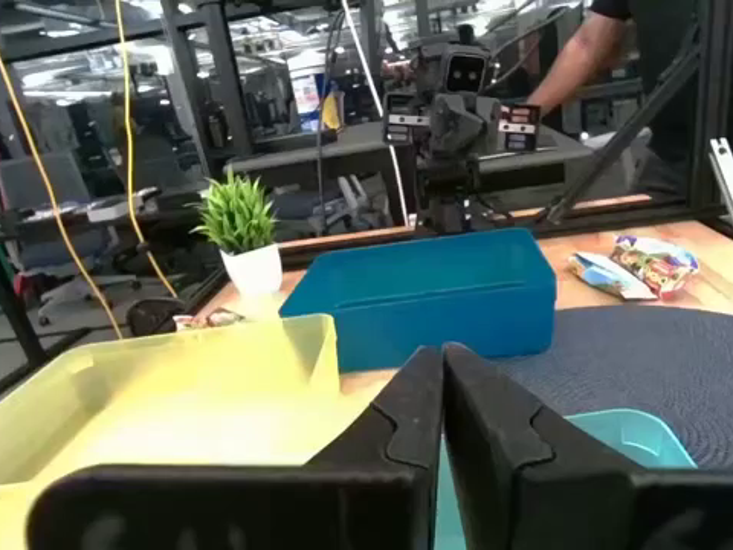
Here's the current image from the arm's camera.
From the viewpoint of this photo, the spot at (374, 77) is 45.0 inches away.
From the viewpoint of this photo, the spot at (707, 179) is 26.4 inches away.
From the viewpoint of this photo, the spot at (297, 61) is 53.8 inches away.
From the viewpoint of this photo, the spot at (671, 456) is 8.6 inches away.
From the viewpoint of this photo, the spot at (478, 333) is 17.1 inches away.
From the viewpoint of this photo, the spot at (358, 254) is 24.2 inches away.
